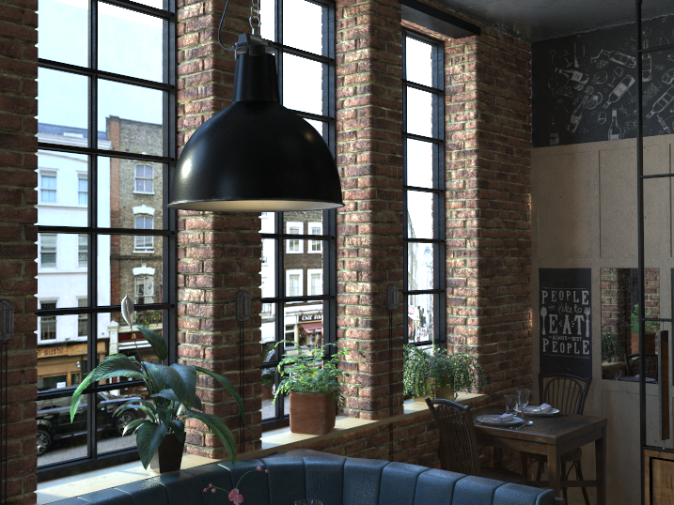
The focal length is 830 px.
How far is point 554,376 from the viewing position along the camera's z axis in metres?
5.97

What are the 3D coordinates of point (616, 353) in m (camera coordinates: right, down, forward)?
(1.89, 0.69, 5.86)

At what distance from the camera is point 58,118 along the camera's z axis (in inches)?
132

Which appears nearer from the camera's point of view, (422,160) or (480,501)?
(480,501)

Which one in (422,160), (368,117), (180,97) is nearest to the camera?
(180,97)

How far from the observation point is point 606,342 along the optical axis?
590 cm

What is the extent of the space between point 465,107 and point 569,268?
1.40 metres

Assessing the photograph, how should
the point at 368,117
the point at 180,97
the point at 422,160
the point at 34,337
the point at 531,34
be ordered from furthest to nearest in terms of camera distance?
the point at 531,34, the point at 422,160, the point at 368,117, the point at 180,97, the point at 34,337

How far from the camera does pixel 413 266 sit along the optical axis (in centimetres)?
550

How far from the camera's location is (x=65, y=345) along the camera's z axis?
11.1 feet

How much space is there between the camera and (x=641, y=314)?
13.2ft

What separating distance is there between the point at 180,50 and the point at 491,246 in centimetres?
275

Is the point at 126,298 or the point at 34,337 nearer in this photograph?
the point at 34,337

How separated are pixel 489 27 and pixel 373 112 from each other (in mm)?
1558

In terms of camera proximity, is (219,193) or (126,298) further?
(126,298)

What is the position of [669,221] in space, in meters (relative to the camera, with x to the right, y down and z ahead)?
(2.16, -0.21, 5.65)

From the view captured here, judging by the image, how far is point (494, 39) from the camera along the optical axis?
584 centimetres

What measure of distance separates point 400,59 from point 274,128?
2777mm

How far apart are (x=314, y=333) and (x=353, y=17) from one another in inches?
71.2

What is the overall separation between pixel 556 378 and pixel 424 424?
1.36m

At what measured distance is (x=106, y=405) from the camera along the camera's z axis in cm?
354

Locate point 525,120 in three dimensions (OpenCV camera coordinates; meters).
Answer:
(1.36, -0.96, 6.18)

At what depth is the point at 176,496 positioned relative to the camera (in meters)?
3.25
